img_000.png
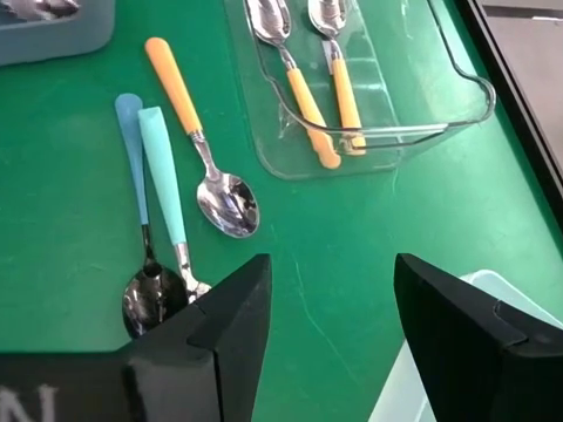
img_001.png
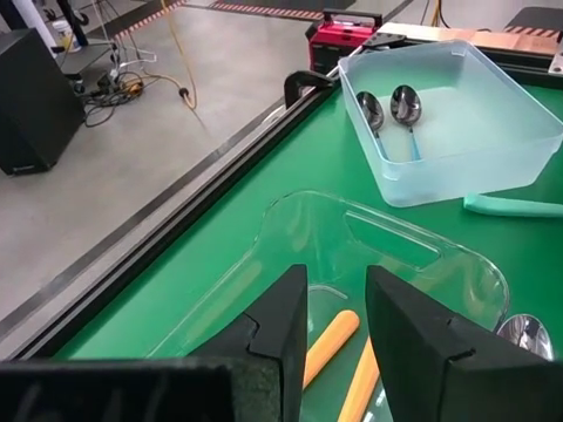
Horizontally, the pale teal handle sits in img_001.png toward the right.
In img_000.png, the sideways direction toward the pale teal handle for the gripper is left.
